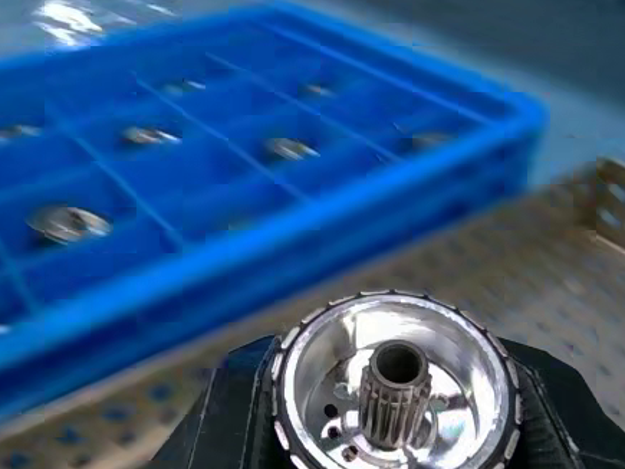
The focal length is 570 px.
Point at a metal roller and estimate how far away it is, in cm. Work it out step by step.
Position in the image: (392, 417)
Opposite edges: (277, 426), (516, 416)
Apparent span = √((516 - 277)² + (426 - 416)²) = 239 px
Real span ≈ 3.1 cm
Distance from the camera = focal length · real span / apparent span = 570 · 3.1 / 239 = 7.4 cm
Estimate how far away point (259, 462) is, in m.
0.065
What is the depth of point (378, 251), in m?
0.230
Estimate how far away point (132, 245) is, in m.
0.225
